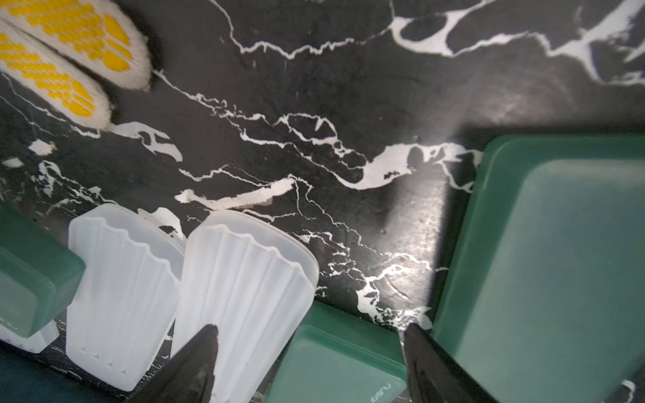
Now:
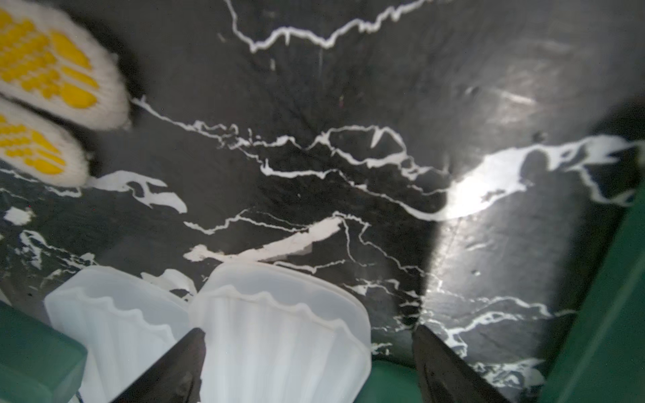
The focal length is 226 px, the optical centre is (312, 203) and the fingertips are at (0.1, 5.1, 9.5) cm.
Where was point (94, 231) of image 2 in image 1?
[105, 168]
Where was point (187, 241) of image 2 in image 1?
[179, 185]
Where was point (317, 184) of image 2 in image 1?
[279, 151]
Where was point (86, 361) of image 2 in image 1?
[83, 274]
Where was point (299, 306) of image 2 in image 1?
[272, 247]
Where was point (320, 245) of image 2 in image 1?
[278, 199]
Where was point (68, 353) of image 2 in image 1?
[70, 263]
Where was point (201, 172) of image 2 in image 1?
[196, 131]
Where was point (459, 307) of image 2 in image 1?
[373, 259]
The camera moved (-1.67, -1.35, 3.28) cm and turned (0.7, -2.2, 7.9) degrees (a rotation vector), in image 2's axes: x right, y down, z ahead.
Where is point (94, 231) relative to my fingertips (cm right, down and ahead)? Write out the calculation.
Same point in image 1: (105, 168)
Lens distortion: small, but non-square pixels can throw off triangulation
Estimated depth ≈ 10.8 cm
Right of the camera = (x − centre x) × depth ÷ focal length = (94 − 312) × 10.8 ÷ 226 = -10.4 cm
Down from the camera = (y − centre y) × depth ÷ focal length = (231 − 203) × 10.8 ÷ 226 = 1.3 cm
From the fingertips = (right, down, depth) − fingertips = (-10.4, 1.3, 10.8) − (0.1, 5.1, 9.5) = (-10.5, -3.8, 1.3) cm
Would the fingertips close on that exact spot? no
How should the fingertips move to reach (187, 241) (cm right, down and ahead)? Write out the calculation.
Same point in image 1: (179, 185)
Lens distortion: small, but non-square pixels can throw off triangulation
Estimated depth ≈ 10.0 cm
Right of the camera = (x − centre x) × depth ÷ focal length = (187 − 312) × 10.0 ÷ 226 = -5.5 cm
Down from the camera = (y − centre y) × depth ÷ focal length = (241 − 203) × 10.0 ÷ 226 = 1.7 cm
From the fingertips = (right, down, depth) − fingertips = (-5.5, 1.7, 10.0) − (0.1, 5.1, 9.5) = (-5.6, -3.4, 0.5) cm
Would the fingertips close on that exact spot? no
